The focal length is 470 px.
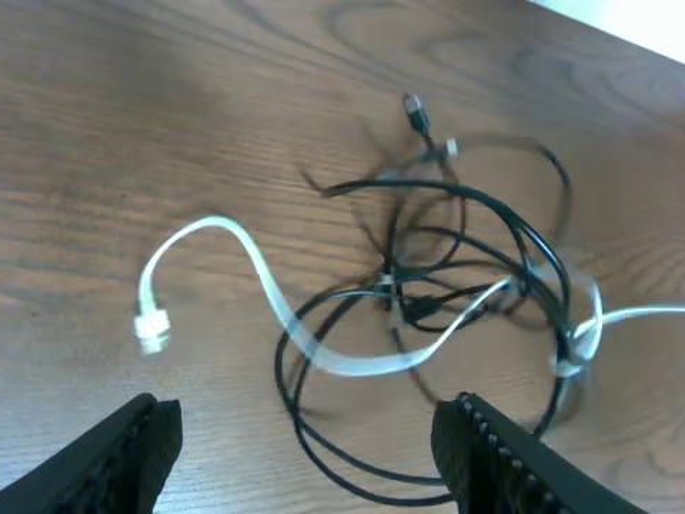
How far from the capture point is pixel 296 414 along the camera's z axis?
341 mm

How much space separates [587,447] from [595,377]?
74 mm

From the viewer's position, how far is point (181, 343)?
306mm

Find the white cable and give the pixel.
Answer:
(209, 223)

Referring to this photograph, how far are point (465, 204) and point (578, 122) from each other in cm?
23.3

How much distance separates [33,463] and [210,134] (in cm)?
24.1

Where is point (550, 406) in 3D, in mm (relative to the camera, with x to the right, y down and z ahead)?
(208, 150, 481)

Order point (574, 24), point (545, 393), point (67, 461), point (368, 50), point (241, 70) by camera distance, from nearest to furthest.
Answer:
point (67, 461) < point (241, 70) < point (368, 50) < point (545, 393) < point (574, 24)

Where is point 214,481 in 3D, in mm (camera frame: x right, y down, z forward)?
(-86, 151, 304)

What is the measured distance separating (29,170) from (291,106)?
198 millimetres

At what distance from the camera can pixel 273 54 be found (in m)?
0.376

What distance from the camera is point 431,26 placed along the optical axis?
1.561 feet

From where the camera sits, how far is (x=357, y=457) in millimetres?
362

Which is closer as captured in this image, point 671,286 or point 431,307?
point 431,307

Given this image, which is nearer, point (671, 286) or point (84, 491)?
point (84, 491)

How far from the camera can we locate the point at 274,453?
0.328 meters

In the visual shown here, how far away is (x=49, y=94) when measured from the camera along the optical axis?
285 millimetres

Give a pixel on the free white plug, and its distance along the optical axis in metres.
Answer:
(153, 330), 0.298 metres

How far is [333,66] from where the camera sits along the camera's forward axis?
1.329 ft
